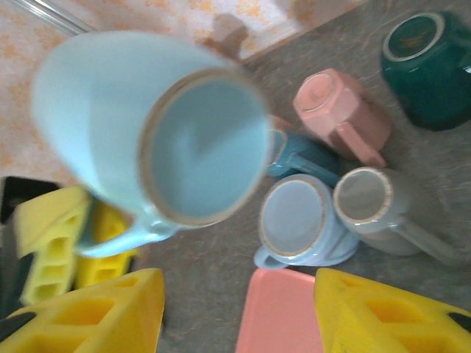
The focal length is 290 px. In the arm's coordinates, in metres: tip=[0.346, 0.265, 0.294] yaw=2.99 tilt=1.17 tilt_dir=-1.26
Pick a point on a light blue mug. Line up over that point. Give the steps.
Light blue mug: at (154, 119)
Spot straight below the gripper: (458, 314)
Error right in the picture ≈ 0.008 m, after correcting for the viewing angle (in raw pixels, the point is left of the landing spot)
Error up in the picture ≈ 0.039 m
Picture right, in the arm's axes = (cos(yaw), sin(yaw)) = (cos(2.99), sin(2.99)) = (-0.989, 0.151)
Picture up, in the arm's axes = (-sin(yaw), cos(yaw)) = (-0.151, -0.989)
Move = error right · picture right + error up · picture up = 0.008 · (-0.989, 0.151) + 0.039 · (-0.151, -0.989) = (-0.014, -0.037) m
Goal = tip + move = (0.346, 0.265) + (-0.014, -0.037) = (0.332, 0.228) m
Length of the move = √((-0.014)² + (-0.037)²) = 0.040 m
Lined up before moving (within 0.02 m)? 0.040 ≥ 0.02, so no
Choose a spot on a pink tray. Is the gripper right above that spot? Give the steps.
Pink tray: at (278, 319)
Spot straight below the gripper: (458, 314)
Error right in the picture ≈ -0.202 m
Error up in the picture ≈ 0.004 m
Picture right, in the arm's axes = (cos(yaw), sin(yaw)) = (cos(2.99), sin(2.99)) = (-0.989, 0.151)
Picture up, in the arm's axes = (-sin(yaw), cos(yaw)) = (-0.151, -0.989)
Move = error right · picture right + error up · picture up = -0.202 · (-0.989, 0.151) + 0.004 · (-0.151, -0.989) = (0.199, -0.034) m
Goal = tip + move = (0.346, 0.265) + (0.199, -0.034) = (0.545, 0.231) m
Length of the move = √(0.199² + (-0.034)²) = 0.202 m
Lined up (within 0.02 m)? 0.202 ≥ 0.02, so no
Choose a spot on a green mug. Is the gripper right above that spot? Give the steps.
Green mug: at (425, 56)
Spot straight below the gripper: (458, 314)
Error right in the picture ≈ 0.064 m, after correcting for the viewing angle (in raw pixels, the point is left of the landing spot)
Error up in the picture ≈ 0.191 m
Picture right, in the arm's axes = (cos(yaw), sin(yaw)) = (cos(2.99), sin(2.99)) = (-0.989, 0.151)
Picture up, in the arm's axes = (-sin(yaw), cos(yaw)) = (-0.151, -0.989)
Move = error right · picture right + error up · picture up = 0.064 · (-0.989, 0.151) + 0.191 · (-0.151, -0.989) = (-0.092, -0.179) m
Goal = tip + move = (0.346, 0.265) + (-0.092, -0.179) = (0.254, 0.086) m
Length of the move = √((-0.092)² + (-0.179)²) = 0.201 m
Lined up (within 0.02 m)? 0.201 ≥ 0.02, so no
